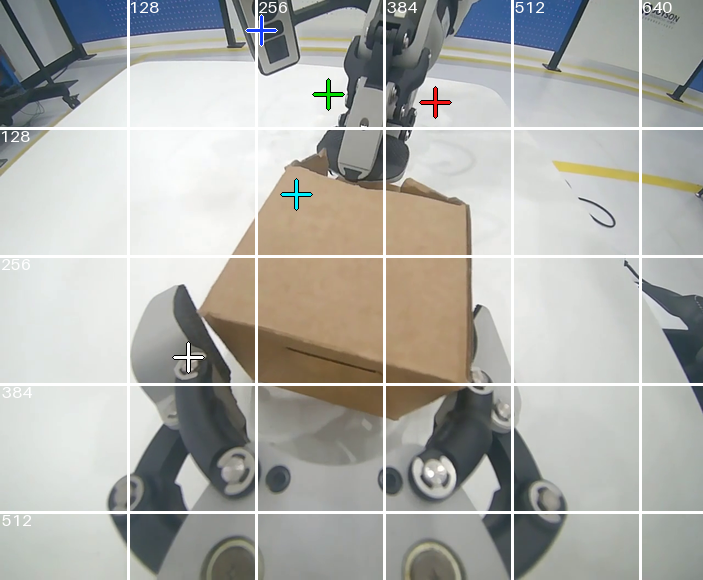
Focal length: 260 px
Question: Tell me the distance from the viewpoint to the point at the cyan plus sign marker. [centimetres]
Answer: 10.8 centimeters

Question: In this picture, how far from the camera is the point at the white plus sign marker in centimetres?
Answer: 8.0 centimeters

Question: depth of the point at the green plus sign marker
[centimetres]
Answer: 34.3 centimeters

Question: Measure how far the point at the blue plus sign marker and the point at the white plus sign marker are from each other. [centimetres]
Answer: 22.1 centimeters

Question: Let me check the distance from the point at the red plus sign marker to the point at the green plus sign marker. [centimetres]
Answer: 15.0 centimeters

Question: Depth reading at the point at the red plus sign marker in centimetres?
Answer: 35.5 centimeters

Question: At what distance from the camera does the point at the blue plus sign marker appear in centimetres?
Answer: 17.0 centimeters

